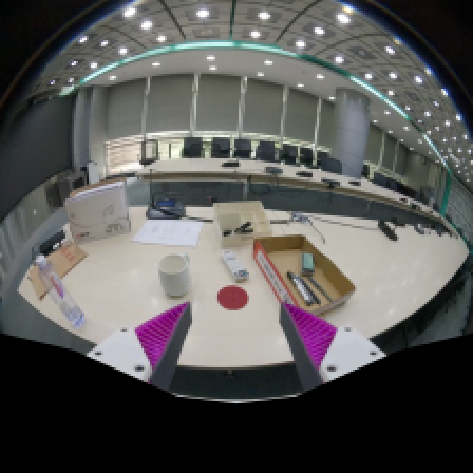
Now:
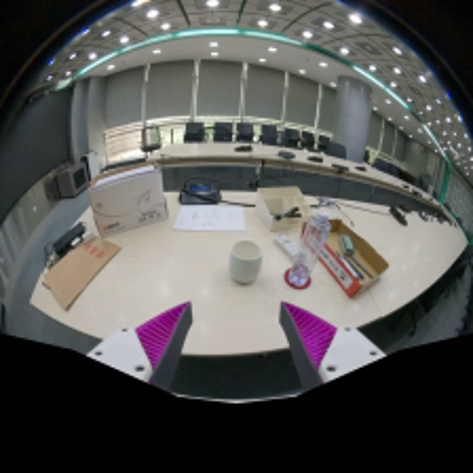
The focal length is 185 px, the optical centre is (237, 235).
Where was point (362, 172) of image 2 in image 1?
[355, 186]
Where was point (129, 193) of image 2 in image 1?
[96, 206]
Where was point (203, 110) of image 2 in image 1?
[202, 125]
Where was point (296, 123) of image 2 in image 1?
[295, 139]
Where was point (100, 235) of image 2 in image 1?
[74, 242]
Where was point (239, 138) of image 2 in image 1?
[236, 154]
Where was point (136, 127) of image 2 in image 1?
[136, 140]
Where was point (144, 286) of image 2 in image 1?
[95, 288]
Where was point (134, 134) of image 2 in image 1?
[134, 146]
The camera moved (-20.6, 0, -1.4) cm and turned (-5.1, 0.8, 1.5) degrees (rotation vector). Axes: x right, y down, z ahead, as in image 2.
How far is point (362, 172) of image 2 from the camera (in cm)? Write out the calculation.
In image 1: (355, 186)
Lens distortion: too large to triangulate
Depth ≈ 214.4 cm
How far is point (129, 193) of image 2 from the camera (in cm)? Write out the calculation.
In image 1: (96, 206)
Lens distortion: too large to triangulate
Depth ≈ 60.2 cm
